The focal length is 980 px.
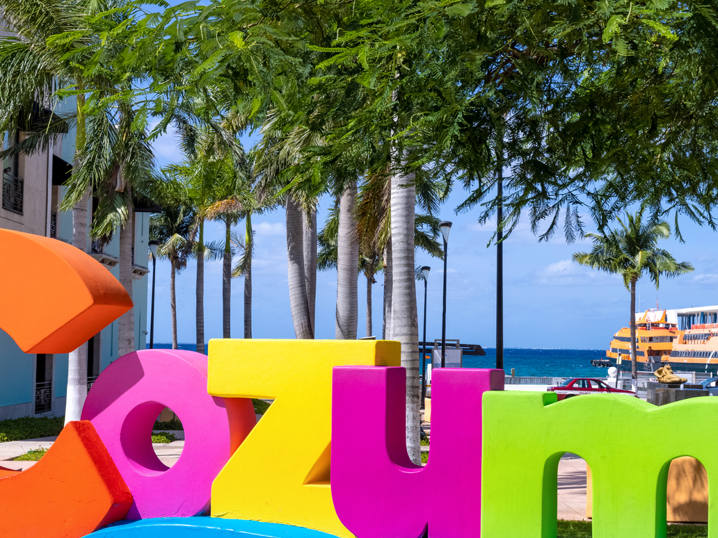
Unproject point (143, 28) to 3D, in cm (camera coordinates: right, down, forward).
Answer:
(-151, -171, 730)

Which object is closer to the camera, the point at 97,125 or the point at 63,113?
the point at 97,125

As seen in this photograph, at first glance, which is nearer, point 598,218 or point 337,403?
point 337,403

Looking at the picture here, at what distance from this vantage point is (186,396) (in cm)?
790

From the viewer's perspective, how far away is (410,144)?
785 centimetres

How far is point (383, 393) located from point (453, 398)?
513 millimetres

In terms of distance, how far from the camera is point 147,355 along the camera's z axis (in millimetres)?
8181

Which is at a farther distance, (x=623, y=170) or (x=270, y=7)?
(x=623, y=170)

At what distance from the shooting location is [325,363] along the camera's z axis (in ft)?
24.3

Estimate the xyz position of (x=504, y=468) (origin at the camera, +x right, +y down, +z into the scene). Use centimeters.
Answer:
(97, 133, 646)

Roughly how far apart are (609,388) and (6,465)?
821 inches

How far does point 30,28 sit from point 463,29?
470 inches

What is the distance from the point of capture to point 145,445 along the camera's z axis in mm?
8350

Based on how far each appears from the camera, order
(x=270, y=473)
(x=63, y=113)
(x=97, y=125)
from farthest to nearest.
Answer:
(x=63, y=113), (x=97, y=125), (x=270, y=473)

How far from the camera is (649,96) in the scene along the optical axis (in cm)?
820

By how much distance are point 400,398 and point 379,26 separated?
8.82 ft

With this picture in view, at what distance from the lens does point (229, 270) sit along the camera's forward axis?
5127cm

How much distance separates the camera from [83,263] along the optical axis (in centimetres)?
766

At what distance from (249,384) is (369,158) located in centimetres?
197

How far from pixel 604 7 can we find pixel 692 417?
261 centimetres

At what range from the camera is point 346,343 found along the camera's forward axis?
725cm

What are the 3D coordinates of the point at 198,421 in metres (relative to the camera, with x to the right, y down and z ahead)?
(-1.23, 1.19, 7.85)

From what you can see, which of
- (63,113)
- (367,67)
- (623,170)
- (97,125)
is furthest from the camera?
(63,113)
